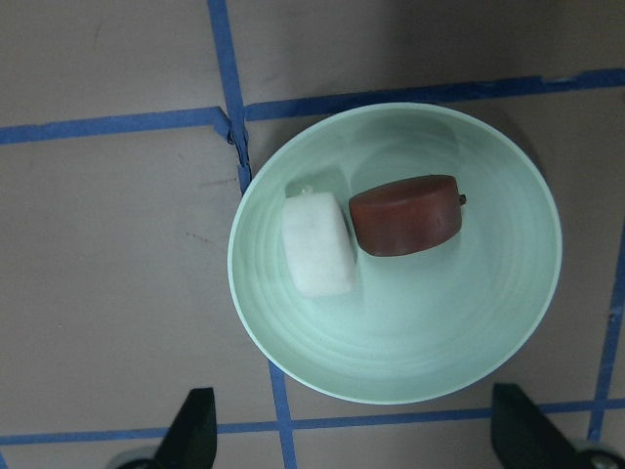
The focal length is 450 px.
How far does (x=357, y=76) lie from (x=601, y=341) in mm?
248

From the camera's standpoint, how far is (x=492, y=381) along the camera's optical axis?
33.0cm

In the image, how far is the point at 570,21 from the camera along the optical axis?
0.778 feet

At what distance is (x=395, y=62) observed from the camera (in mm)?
246

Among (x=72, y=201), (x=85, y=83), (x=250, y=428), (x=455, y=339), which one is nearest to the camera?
(x=85, y=83)

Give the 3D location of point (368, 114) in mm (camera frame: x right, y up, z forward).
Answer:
(27, 62, 234)

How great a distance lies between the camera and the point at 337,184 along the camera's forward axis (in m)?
0.27

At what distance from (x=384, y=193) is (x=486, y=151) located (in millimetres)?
63

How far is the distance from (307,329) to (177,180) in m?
0.13

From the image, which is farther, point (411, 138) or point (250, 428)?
point (250, 428)

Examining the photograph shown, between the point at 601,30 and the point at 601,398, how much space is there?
25.6cm

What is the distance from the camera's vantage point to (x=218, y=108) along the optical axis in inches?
10.09

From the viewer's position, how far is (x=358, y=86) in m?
0.25

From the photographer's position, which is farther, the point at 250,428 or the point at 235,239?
the point at 250,428

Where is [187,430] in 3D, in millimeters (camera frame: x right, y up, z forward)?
(-34, -52, 119)

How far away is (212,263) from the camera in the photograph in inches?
11.61

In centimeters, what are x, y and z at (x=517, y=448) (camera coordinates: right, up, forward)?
(5.7, -6.1, 12.7)

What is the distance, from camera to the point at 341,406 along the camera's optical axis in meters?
0.34

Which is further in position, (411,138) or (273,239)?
(273,239)

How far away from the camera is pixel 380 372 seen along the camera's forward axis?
12.36 inches

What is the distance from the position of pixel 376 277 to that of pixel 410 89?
0.12 m

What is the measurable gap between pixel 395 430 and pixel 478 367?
0.301 feet

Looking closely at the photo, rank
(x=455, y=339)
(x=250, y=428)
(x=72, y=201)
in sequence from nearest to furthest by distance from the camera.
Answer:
(x=72, y=201) → (x=455, y=339) → (x=250, y=428)
